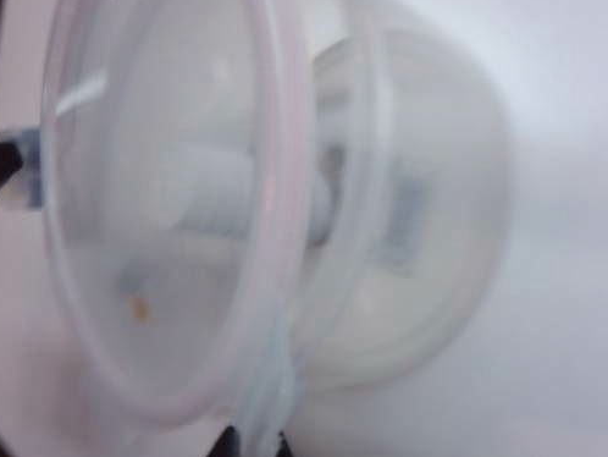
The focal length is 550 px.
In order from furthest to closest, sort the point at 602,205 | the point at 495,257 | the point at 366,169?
the point at 366,169, the point at 495,257, the point at 602,205

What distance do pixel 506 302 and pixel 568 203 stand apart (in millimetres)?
34

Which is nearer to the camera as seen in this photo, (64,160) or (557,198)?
(557,198)

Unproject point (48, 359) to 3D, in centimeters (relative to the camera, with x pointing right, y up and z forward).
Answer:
(-21.4, -11.0, 46.8)

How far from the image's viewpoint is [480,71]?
0.183 meters

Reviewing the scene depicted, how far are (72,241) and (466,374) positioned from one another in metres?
0.143

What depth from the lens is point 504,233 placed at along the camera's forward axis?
6.74 inches

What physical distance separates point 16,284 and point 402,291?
1.581 ft

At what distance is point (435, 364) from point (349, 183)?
0.223 ft

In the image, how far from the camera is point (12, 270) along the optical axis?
564 mm

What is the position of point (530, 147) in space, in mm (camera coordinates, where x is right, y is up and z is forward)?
(68, 25, 168)

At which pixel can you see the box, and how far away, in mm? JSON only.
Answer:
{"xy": [443, 243], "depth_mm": 185}

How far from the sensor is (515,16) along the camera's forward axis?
0.577 feet

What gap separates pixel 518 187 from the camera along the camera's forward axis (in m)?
0.169

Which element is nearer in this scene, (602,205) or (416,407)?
(602,205)

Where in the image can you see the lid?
(167, 160)

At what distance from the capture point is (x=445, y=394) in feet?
0.596

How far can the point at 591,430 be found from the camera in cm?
14.7

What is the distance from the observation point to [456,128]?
0.185 m
